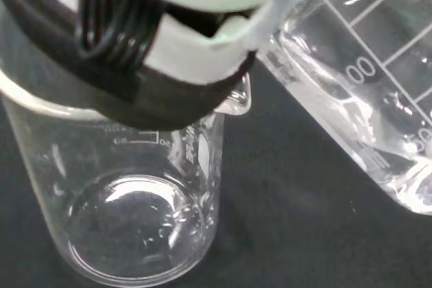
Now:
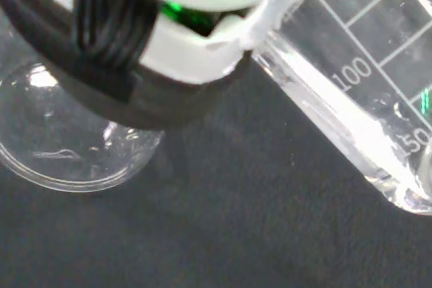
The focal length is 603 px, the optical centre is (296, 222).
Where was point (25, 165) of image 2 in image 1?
[104, 273]
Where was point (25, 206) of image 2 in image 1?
out of view
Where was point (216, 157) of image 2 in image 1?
[276, 223]
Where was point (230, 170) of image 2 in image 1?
[291, 231]
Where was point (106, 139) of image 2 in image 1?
[170, 231]
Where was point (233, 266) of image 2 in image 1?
out of view
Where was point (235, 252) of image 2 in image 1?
out of view
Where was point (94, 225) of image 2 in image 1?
out of view
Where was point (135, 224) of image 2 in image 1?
out of view
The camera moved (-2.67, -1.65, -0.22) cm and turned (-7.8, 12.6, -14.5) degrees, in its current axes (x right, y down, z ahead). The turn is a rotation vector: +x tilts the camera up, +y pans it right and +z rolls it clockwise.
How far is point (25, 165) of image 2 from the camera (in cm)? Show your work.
Match in image 1: (104, 273)
Lens distortion: small
Corrected for the turn = (104, 273) rotated by (7.8, -12.6, 14.5) degrees = (-52, 119)
Parallax in x = -52 - 25 = -77 px
Pixels from centre = -52 - 296 = -348 px
Depth = (focal length * move right - pixels from centre * move ahead) / parallax = (603 * (-2.67) - (-348) * (-0.22)) / (-77) = (-1610.01 - 76.56) / (-77) = -1686.57 / (-77) = 21.9 cm
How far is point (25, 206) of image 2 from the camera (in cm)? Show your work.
Match in image 1: out of view, so can't triangulate
Estimated depth ~ 20.9 cm
